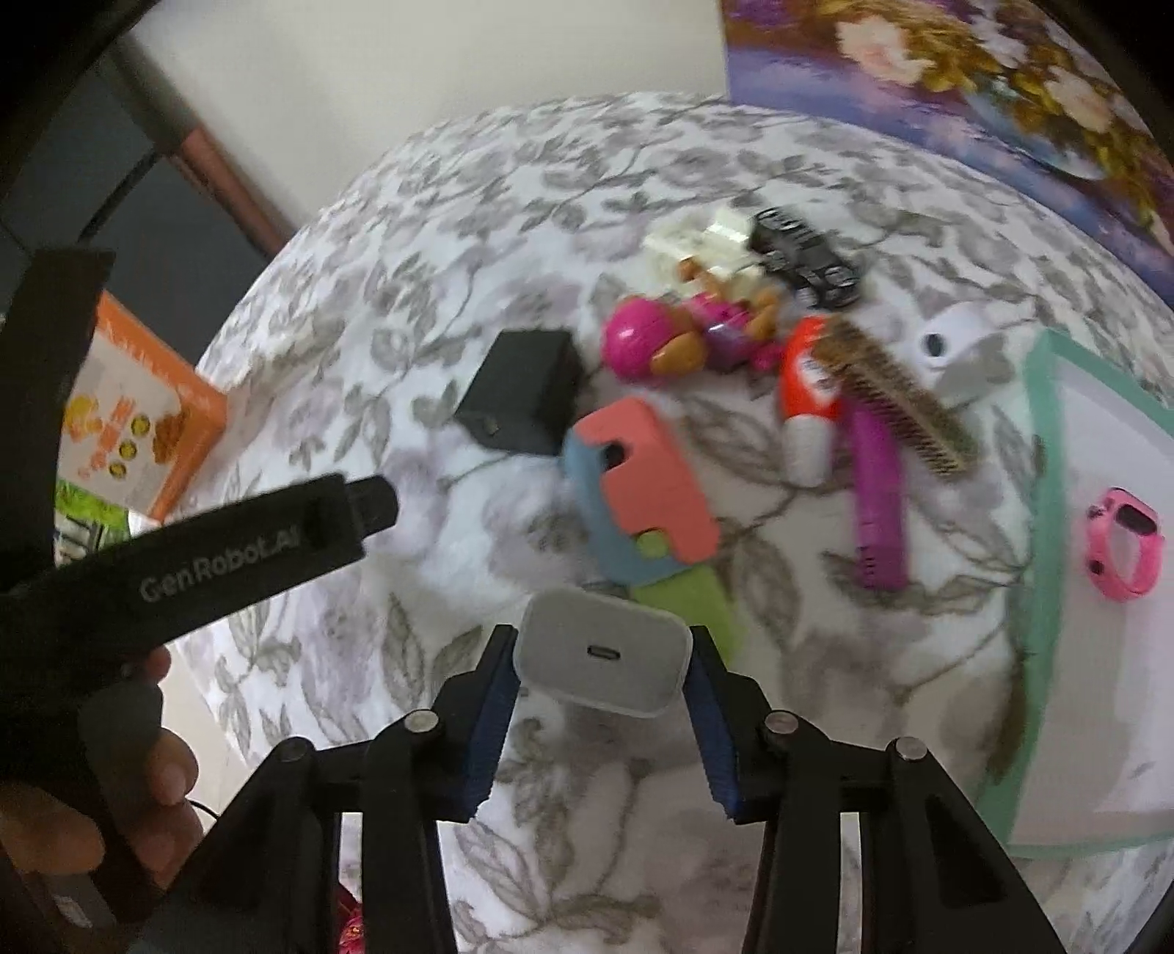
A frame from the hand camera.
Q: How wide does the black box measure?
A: 1.9 inches
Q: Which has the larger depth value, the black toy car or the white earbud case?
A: The black toy car
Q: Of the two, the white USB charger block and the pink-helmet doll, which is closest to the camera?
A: The white USB charger block
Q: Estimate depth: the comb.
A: 5.5 inches
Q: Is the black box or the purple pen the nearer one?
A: The purple pen
